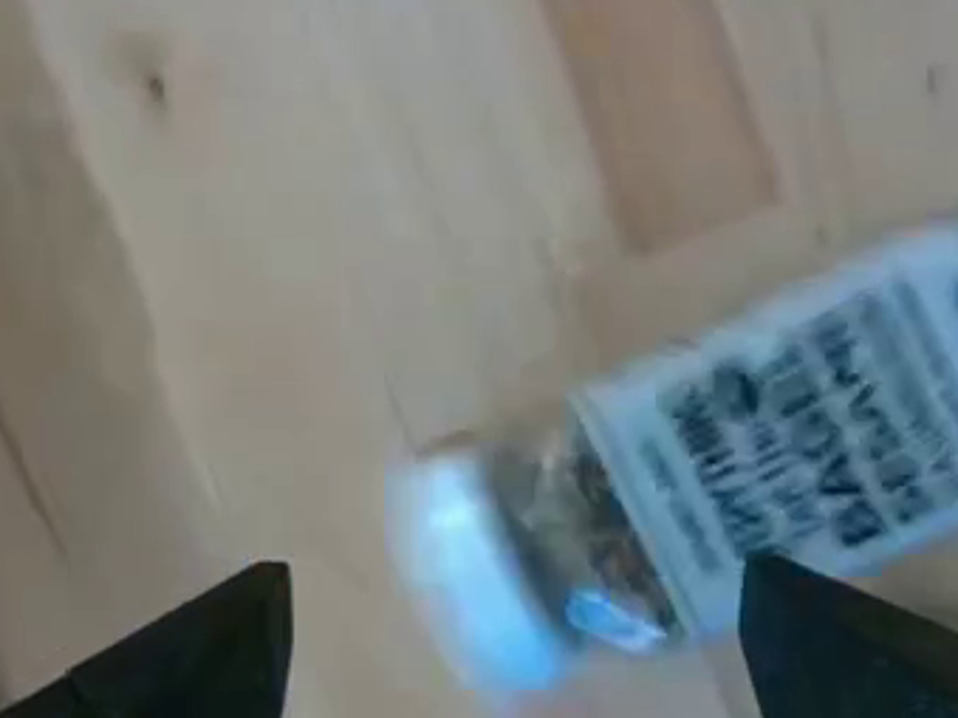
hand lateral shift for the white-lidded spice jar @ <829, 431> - right by 4.6 cm
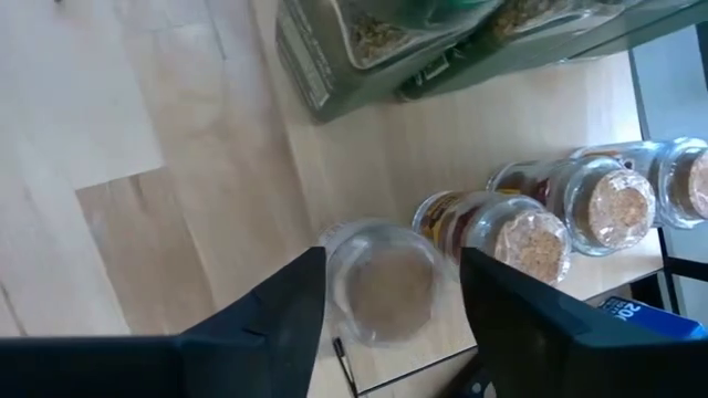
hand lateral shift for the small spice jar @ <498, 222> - right by 3.5 cm
